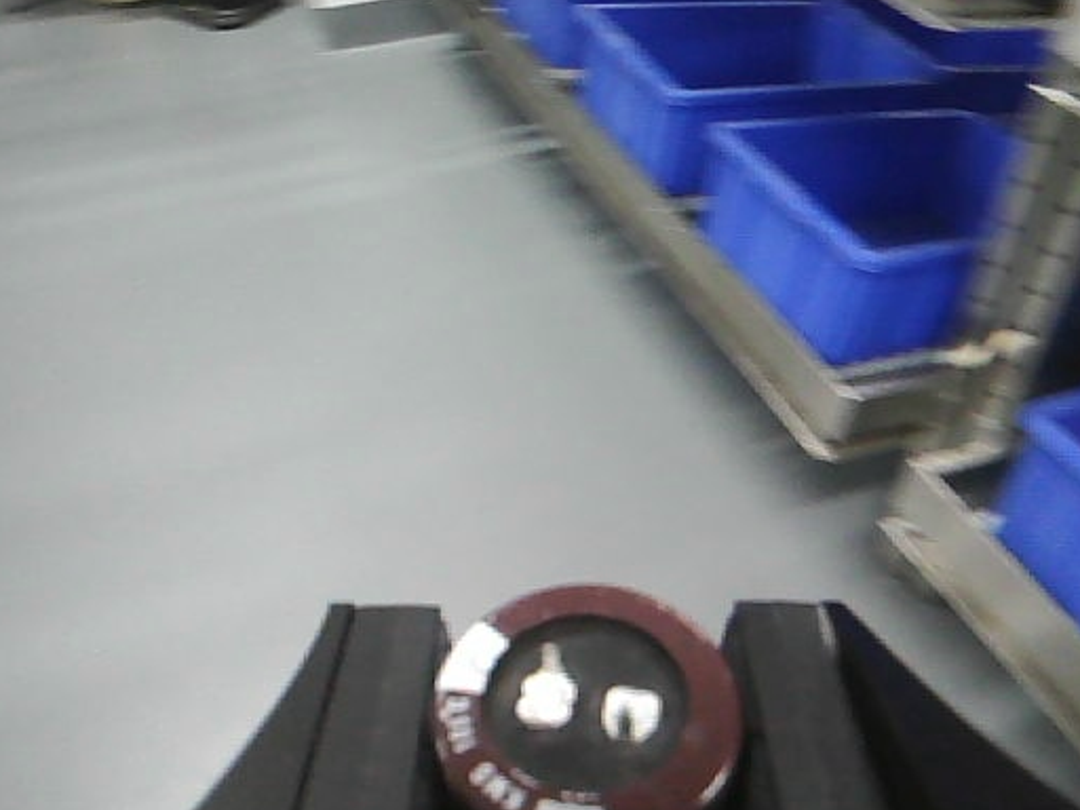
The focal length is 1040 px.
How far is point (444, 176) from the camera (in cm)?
216.6
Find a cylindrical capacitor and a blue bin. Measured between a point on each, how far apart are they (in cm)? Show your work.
Cylindrical capacitor: pixel (587, 709), depth: about 11.2 cm
Blue bin: pixel (830, 228), depth: about 119.3 cm
Gap across the image: about 35.9 cm
Depth gap = 119.3 - 11.2 = 108.1 cm
Straight-line distance = sqrt(gap across the image^2 + depth gap^2) = sqrt(35.9^2 + 108.1^2) = 113.9 cm
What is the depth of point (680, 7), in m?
1.705
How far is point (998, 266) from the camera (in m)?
1.121
